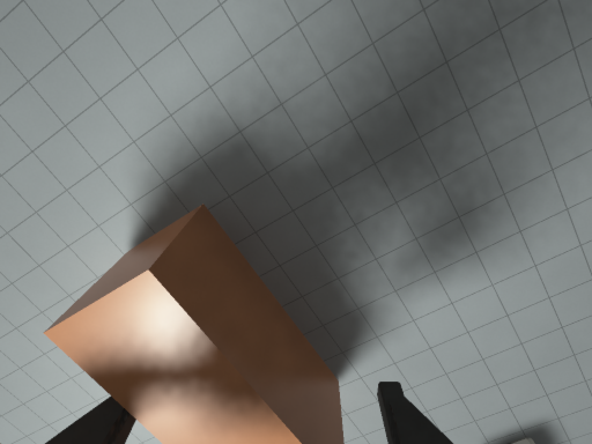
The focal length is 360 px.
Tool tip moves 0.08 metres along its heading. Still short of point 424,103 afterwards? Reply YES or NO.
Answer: NO.
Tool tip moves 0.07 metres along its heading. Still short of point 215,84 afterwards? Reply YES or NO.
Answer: NO.
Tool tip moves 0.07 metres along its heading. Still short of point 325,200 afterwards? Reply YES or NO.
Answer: NO.
